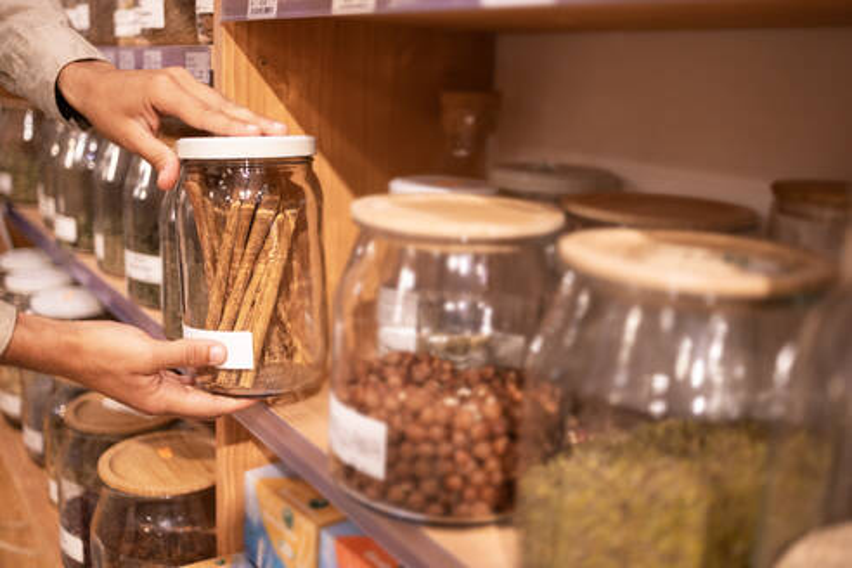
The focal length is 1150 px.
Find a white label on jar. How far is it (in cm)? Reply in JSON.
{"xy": [357, 438], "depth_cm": 80.7}
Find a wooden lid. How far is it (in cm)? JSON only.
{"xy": [695, 264], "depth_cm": 68.6}
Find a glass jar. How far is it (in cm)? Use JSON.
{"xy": [437, 350], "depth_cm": 84.3}
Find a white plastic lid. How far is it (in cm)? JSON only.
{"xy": [245, 148], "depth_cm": 93.5}
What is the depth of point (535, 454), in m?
0.756
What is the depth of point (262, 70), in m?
1.087
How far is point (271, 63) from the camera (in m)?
1.093
